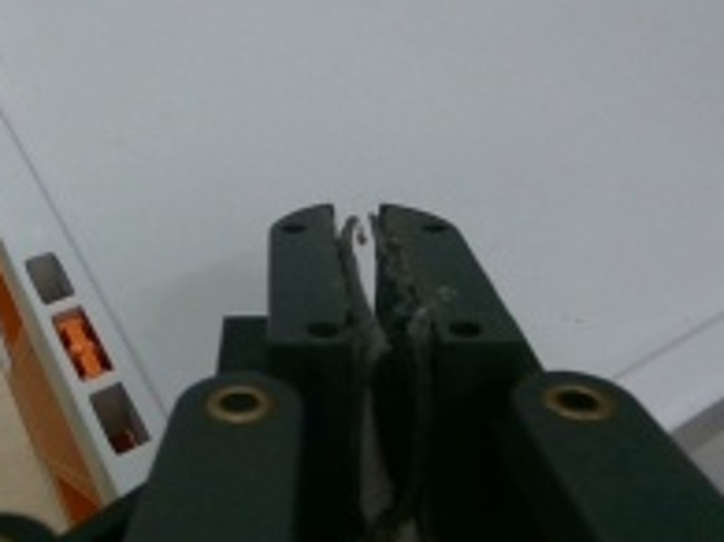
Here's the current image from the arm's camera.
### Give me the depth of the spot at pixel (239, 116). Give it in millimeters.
About 147 mm.

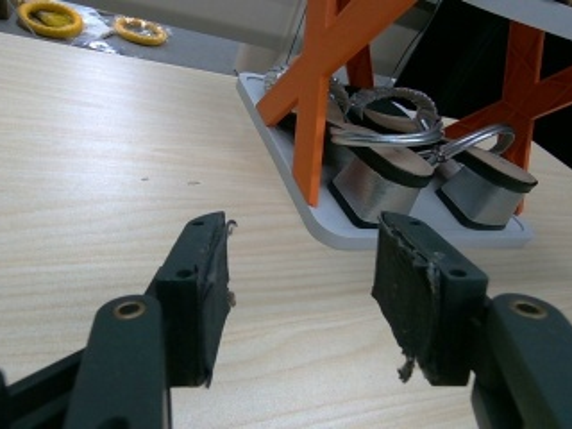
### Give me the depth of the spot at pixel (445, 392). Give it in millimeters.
About 214 mm.

